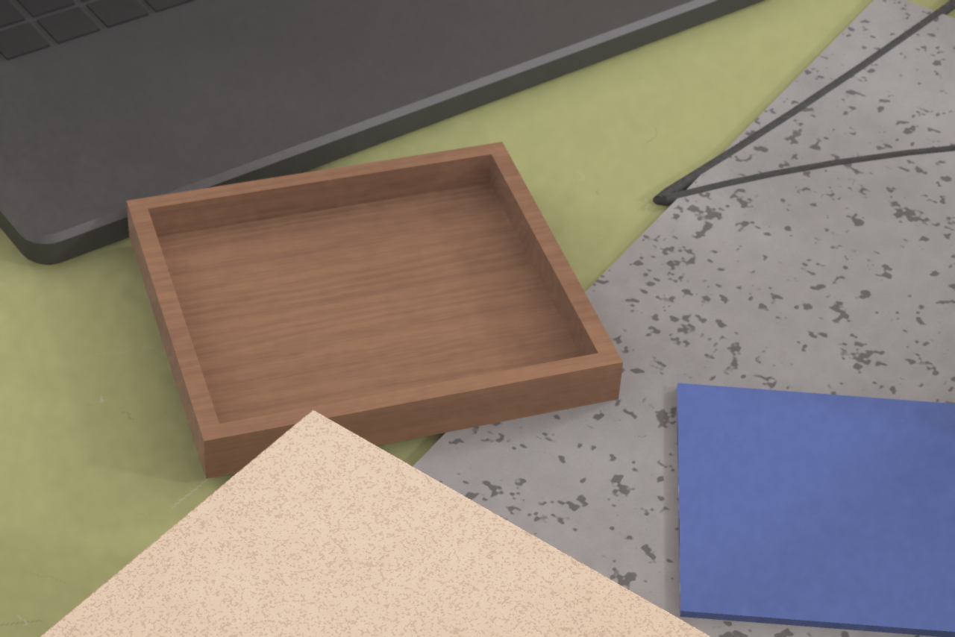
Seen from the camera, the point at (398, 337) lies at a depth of 64 cm.
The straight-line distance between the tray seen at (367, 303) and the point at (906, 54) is 24 cm.
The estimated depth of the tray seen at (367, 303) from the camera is 65 cm.
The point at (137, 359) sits 63 cm from the camera.
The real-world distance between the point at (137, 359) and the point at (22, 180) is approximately 8 cm.
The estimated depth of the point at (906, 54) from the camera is 77 cm.
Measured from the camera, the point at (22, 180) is 67 cm away.
